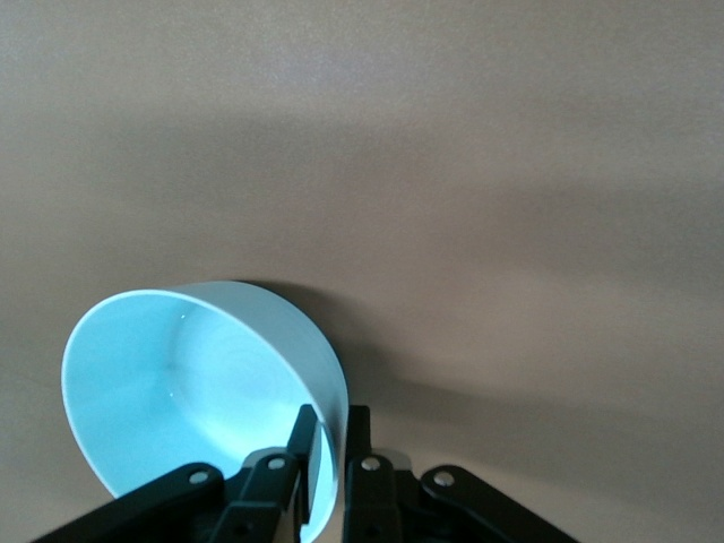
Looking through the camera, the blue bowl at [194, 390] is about 8.3 inches away.
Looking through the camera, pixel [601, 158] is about 5.3 inches away.
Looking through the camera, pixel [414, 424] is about 7.3 inches away.
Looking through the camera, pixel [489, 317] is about 6.4 inches away.
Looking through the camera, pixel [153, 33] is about 6.5 inches away.
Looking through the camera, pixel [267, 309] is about 6.2 inches away.
